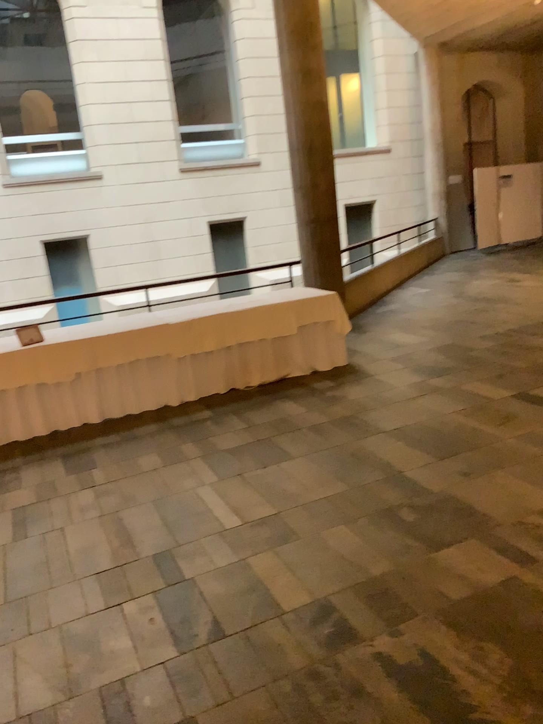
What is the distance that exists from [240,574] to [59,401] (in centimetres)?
285

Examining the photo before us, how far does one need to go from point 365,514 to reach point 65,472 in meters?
2.15

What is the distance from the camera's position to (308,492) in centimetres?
340

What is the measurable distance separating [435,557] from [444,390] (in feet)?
7.66

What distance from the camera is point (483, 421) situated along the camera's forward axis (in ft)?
13.4

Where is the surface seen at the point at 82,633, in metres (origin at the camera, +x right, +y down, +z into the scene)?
(-0.75, 1.12, 2.42)

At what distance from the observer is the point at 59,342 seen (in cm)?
497

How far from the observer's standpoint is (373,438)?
405cm

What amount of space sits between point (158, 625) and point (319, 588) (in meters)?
0.67

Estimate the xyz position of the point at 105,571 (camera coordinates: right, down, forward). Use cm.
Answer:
(-78, 102, 283)

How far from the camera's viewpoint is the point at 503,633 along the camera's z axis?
7.00ft

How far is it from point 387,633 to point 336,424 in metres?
2.24

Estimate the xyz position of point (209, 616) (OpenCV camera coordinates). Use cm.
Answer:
(-25, 106, 243)

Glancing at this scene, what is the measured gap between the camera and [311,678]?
2041 millimetres

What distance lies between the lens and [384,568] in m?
2.60

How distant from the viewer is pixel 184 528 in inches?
124

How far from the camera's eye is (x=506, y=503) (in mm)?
2998

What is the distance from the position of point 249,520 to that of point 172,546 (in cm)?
42
